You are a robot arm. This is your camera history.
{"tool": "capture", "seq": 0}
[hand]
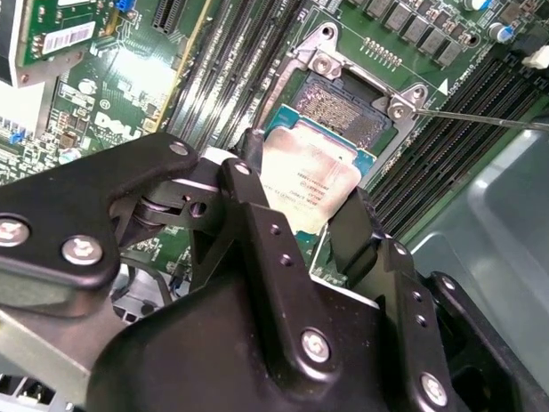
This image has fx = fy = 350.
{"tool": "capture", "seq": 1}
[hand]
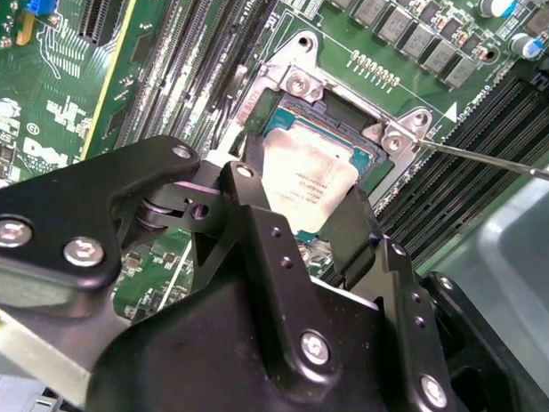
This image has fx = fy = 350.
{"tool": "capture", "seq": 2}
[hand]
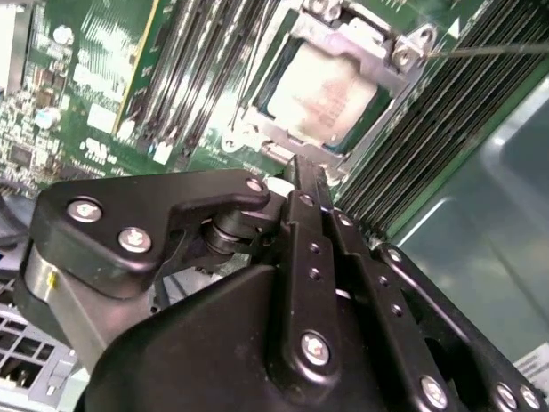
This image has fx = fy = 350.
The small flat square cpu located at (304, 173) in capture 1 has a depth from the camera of 15.1 centimetres.
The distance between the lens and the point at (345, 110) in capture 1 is 14.3 centimetres.
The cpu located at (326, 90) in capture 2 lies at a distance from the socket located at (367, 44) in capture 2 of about 2.8 centimetres.
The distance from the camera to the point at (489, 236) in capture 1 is 16.8 centimetres.
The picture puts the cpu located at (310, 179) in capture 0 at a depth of 14.9 centimetres.
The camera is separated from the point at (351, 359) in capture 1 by 7.5 centimetres.
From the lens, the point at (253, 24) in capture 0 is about 16.2 centimetres away.
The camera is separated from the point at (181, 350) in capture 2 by 6.1 centimetres.
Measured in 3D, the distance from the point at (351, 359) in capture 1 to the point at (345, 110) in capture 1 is 9.9 centimetres.
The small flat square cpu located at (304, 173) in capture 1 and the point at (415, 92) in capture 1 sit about 5.5 centimetres from each other.
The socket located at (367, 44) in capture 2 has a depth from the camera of 15.2 centimetres.
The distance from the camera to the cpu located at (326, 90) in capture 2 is 17.0 centimetres.
